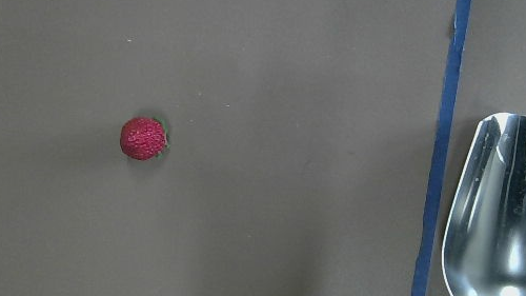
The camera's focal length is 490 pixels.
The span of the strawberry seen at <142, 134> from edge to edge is 3 centimeters.
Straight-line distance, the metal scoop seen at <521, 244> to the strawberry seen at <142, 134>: 27 centimeters.
